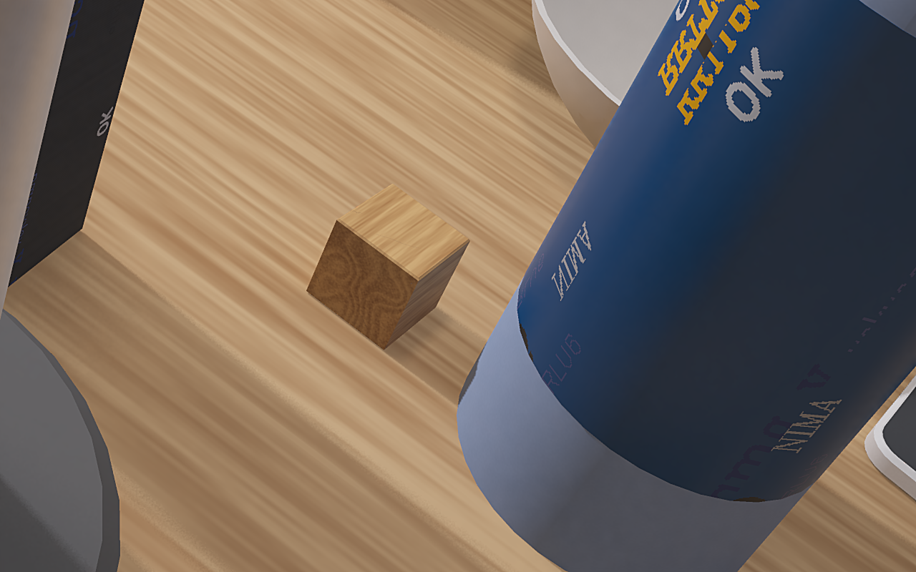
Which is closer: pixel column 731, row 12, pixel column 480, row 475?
Comparing pixel column 731, row 12 and pixel column 480, row 475, the smaller distance from the camera belongs to pixel column 731, row 12.

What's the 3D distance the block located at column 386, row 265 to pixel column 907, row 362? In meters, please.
The real-world distance between the block located at column 386, row 265 and pixel column 907, row 362 is approximately 0.130 m.

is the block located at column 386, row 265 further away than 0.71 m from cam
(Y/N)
N.

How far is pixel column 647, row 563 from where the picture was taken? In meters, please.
The estimated depth of pixel column 647, row 563 from the camera is 0.317 m.

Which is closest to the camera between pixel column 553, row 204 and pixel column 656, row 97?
In this photo, of pixel column 553, row 204 and pixel column 656, row 97, the one closer to the camera is pixel column 656, row 97.

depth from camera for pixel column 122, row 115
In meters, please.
The depth at pixel column 122, row 115 is 0.386 m.

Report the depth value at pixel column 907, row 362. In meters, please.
Pixel column 907, row 362 lies at roughly 0.285 m from the camera.

